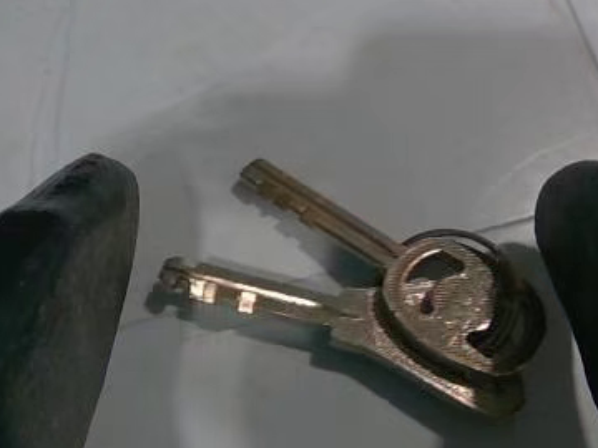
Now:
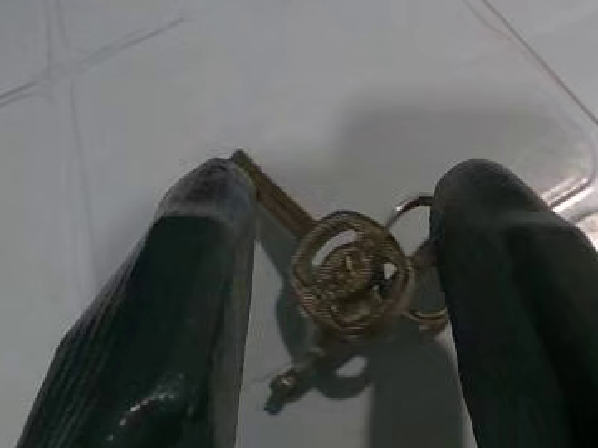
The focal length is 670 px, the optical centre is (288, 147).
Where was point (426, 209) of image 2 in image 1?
moved
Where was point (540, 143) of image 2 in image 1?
[560, 142]
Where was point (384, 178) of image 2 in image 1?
[381, 133]
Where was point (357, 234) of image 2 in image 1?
moved
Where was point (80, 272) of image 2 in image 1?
[34, 143]
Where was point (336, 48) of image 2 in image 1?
out of view
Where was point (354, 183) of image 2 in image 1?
[347, 129]
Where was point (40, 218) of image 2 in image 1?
[10, 73]
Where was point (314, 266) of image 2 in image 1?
moved
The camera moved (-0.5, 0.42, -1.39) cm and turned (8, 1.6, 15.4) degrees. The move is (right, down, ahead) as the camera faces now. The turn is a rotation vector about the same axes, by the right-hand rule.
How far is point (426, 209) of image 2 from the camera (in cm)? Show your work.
In image 1: it moved, so can't triangulate
Estimated depth ≈ 13.2 cm
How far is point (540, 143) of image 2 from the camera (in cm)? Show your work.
In image 1: (560, 142)
Lens distortion: small
With the camera's turn undone = (560, 142) rotated by (-8, -1.6, -15.4) degrees = (540, 165)
Shift in y = 165 - 143 = 22 px
Pixels from centre = 165 - 147 = 18 px
Depth = (focal length * move down - pixels from centre * move ahead) / shift = (670 * 0.42 - 18 * (-1.39)) / 22 = (281.4 - (-25.02)) / 22 = 306.42 / 22 = 13.9 cm
